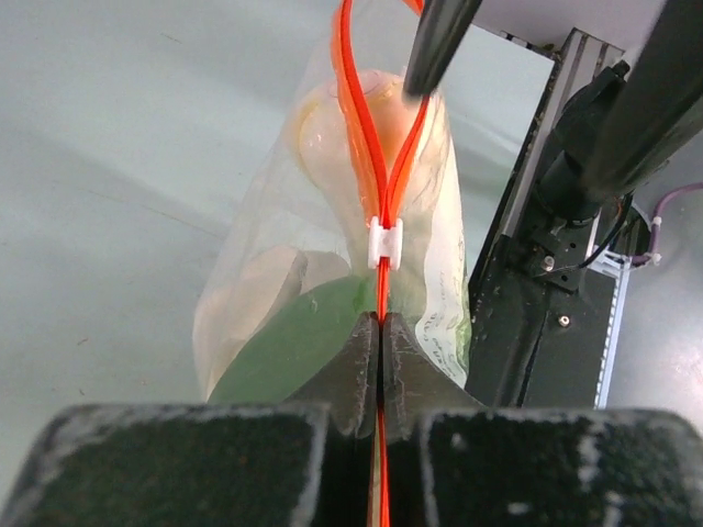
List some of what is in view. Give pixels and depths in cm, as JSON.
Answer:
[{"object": "black base rail", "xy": [535, 318], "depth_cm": 40.1}, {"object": "red-orange zipper", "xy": [383, 288], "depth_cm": 14.0}]

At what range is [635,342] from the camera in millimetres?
404

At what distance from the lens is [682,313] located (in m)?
0.424

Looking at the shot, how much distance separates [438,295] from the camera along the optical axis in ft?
0.568

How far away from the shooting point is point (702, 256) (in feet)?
1.506

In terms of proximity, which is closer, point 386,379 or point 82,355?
point 386,379

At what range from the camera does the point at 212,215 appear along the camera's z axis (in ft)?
1.372

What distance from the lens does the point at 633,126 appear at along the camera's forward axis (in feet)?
0.285

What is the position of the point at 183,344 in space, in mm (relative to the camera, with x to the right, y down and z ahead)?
(-124, 60, 362)

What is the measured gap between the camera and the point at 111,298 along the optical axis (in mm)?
373

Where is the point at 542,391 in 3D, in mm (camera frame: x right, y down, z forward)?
(154, 103, 370)

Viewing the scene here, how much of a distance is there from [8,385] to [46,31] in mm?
365

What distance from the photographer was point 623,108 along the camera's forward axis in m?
0.092

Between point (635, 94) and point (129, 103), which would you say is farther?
point (129, 103)

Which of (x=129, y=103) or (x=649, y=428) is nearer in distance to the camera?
(x=649, y=428)

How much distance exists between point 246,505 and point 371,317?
0.106 meters

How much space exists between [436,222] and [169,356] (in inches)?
10.25

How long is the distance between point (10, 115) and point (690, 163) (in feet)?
2.317
